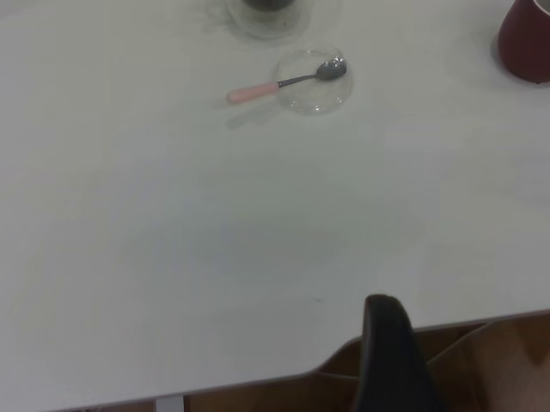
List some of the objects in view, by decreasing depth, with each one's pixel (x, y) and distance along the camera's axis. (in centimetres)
- clear glass cup: [262, 19]; 59.3 cm
- pink handled spoon: [335, 68]; 57.9 cm
- clear glass saucer: [311, 97]; 56.9 cm
- dark red cup: [524, 33]; 53.0 cm

